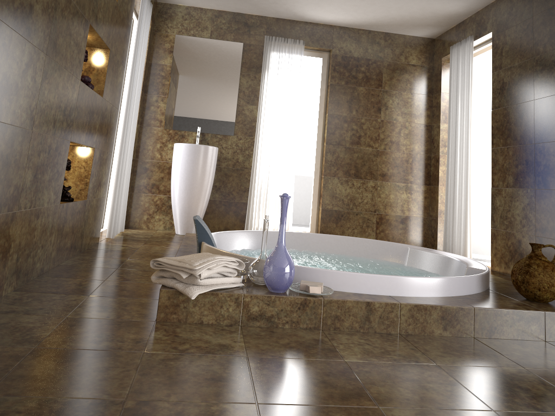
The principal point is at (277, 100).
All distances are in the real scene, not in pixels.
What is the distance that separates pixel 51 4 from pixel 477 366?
2297 millimetres

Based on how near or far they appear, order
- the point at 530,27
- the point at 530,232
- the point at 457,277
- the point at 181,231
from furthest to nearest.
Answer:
the point at 181,231 → the point at 530,27 → the point at 530,232 → the point at 457,277

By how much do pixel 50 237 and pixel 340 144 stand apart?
344 centimetres

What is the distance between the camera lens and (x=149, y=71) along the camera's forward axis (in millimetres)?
5191

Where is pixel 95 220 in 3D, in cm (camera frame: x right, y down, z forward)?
(-137, 91, 352)

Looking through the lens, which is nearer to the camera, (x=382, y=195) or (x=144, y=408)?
(x=144, y=408)

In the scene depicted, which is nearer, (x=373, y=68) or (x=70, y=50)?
(x=70, y=50)

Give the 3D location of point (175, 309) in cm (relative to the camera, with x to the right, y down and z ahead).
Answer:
(-40, 83, 186)

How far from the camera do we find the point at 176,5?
5.36 meters

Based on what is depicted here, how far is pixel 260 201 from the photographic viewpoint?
5.07 meters

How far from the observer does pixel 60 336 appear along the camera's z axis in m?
1.59

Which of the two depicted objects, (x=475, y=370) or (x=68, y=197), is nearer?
(x=475, y=370)

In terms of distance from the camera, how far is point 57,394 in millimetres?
1185

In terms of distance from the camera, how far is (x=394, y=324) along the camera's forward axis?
6.45ft

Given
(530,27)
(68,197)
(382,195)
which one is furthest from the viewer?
(382,195)

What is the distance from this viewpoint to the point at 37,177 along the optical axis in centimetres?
225

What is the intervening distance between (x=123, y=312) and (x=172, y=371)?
0.63 meters

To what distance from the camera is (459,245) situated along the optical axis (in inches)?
180

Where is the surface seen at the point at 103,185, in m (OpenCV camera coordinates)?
(-1.36, 0.67, 3.66)

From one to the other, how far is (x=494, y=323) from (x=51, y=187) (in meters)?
2.23

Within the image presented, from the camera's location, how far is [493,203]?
4192 millimetres

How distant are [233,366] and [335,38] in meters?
4.47

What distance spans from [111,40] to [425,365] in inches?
111
